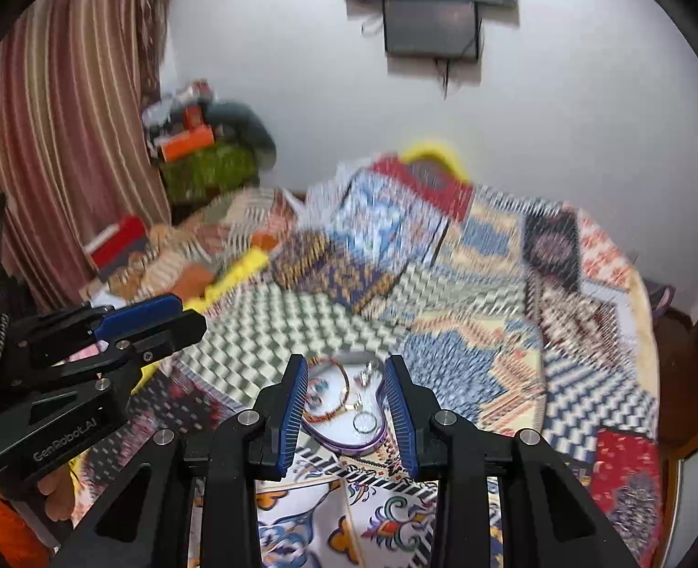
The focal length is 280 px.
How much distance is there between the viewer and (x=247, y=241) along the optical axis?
2.850ft

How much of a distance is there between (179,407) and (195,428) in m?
0.050

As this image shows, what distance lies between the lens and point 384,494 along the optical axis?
17.5 centimetres

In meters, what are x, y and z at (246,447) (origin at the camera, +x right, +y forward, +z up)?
(-0.028, 0.065, -0.045)

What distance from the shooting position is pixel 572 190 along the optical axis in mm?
979

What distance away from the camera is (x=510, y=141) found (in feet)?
3.299

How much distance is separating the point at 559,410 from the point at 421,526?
16.9cm

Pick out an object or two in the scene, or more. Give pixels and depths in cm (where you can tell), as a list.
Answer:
- striped curtain (66, 141)
- patterned bedspread (467, 289): 41.1 cm
- red-and-gold bangle (335, 406)
- purple-rimmed jewelry tray (369, 445): 21.4 cm

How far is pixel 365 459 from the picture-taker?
22.4 centimetres

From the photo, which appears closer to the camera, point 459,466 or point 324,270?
point 459,466

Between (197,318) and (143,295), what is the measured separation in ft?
2.301

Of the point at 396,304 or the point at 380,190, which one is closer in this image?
the point at 396,304

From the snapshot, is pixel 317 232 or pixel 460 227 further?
pixel 460 227

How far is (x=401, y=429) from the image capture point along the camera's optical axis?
81 mm

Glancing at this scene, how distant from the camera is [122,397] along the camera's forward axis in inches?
3.02

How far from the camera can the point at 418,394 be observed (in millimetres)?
89

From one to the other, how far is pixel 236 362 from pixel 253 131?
1.438m

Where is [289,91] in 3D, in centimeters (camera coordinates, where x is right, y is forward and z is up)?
(-31.1, 124.7, 103.5)
